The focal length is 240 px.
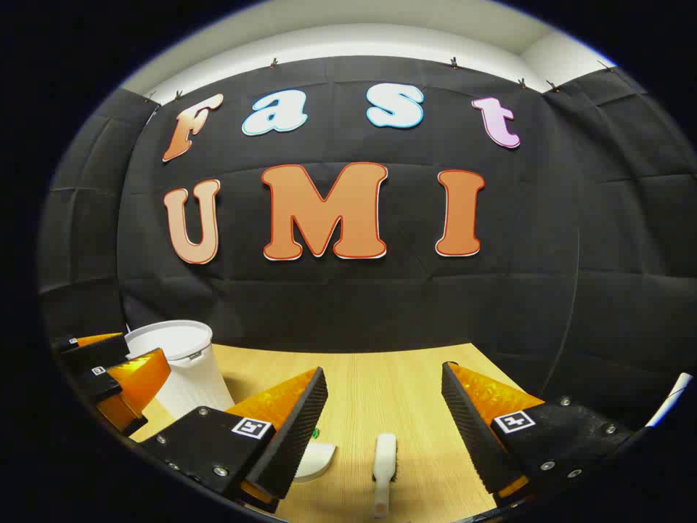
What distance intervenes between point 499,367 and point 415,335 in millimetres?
425

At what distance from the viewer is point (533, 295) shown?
2.117 ft

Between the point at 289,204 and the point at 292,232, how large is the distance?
90 millimetres

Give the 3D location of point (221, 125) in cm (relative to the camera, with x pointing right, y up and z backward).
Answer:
(-46.1, 53.0, -58.1)

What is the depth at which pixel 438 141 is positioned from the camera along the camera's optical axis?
0.613m

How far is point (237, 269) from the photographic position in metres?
0.644

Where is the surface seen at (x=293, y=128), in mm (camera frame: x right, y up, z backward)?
(-181, 459, -595)

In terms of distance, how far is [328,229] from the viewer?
2.056 ft

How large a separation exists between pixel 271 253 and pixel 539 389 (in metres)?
1.282

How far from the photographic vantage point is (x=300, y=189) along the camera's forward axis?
60.9 cm

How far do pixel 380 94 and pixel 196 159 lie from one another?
0.660 meters

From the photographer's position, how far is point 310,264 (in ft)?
2.122

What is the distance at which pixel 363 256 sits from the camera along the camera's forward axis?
0.642 m

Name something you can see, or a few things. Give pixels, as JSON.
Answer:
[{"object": "small white broom", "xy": [384, 461]}]

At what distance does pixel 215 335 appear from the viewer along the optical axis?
0.685 m
